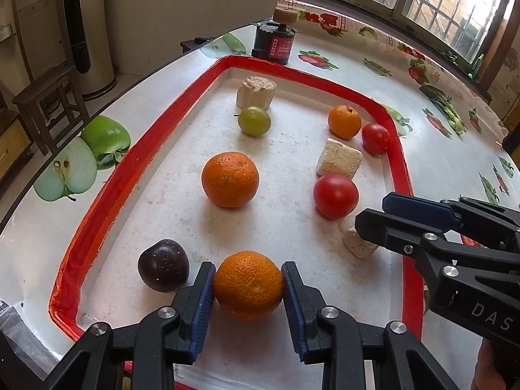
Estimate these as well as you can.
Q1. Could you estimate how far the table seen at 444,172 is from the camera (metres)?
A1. 0.232

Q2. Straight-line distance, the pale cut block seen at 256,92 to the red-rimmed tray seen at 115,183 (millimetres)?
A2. 147

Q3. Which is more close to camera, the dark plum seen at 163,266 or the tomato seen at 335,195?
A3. dark plum

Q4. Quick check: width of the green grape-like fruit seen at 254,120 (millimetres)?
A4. 29

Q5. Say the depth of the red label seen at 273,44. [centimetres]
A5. 26.8

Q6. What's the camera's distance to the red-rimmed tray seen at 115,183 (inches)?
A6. 4.9

